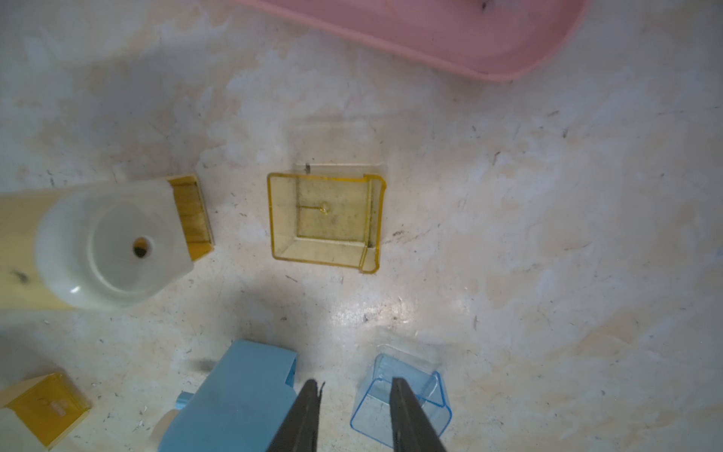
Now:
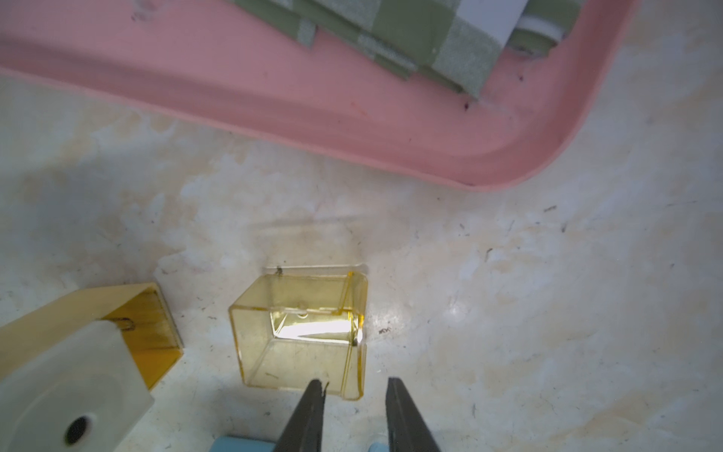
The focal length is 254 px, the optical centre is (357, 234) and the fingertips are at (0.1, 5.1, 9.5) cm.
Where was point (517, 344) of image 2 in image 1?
[518, 253]
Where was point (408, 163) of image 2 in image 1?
[430, 56]
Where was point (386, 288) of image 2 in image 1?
[403, 189]
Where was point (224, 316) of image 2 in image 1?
[254, 212]
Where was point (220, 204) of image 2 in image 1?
[261, 99]
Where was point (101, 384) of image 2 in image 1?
[158, 221]
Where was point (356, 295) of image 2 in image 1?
[375, 194]
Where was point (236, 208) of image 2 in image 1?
[275, 103]
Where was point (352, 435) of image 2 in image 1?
[360, 346]
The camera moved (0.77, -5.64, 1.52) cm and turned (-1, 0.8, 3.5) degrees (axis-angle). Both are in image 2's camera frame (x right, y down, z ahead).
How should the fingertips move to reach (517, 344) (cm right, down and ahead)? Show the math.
In image 1: (518, 253)
Lens distortion: small
With the camera's turn undone = (518, 253) rotated by (1, -0.8, -3.5) degrees = (514, 239)
Parallax in y = 239 − 344 = -105 px
Pixels from centre = 239 − 234 = 5 px
Depth = (focal length × move down − pixels from centre × move ahead) ÷ parallax = (254 × (-5.64) − 5 × 1.52) ÷ (-105) = (-1432.56 − 7.6) ÷ (-105) = -1440.16 ÷ (-105) = 13.7 cm
Right of the camera ≈ 8.7 cm
Down from the camera ≈ 5.5 cm
From the fingertips = (right, down, depth) − fingertips = (8.7, 5.5, 13.7) − (0.1, 5.1, 9.5) = (8.6, 0.4, 4.2) cm
Would closing now pinch that exact spot? no
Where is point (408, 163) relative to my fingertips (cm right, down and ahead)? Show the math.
In image 1: (430, 56)
Lens distortion: small
With the camera's turn undone = (430, 56) rotated by (1, -0.8, -3.5) degrees = (416, 46)
Parallax in y = 46 − 163 = -117 px
Pixels from centre = 46 − 234 = -188 px
Depth = (focal length × move down − pixels from centre × move ahead) ÷ parallax = (254 × (-5.64) − (-188) × 1.52) ÷ (-117) = (-1432.56 − (-285.76)) ÷ (-117) = -1146.8 ÷ (-117) = 9.8 cm
Right of the camera ≈ 2.0 cm
Down from the camera ≈ -2.5 cm
From the fingertips = (right, down, depth) − fingertips = (2.0, -2.5, 9.8) − (0.1, 5.1, 9.5) = (1.9, -7.6, 0.3) cm
Would closing now pinch that exact spot? no
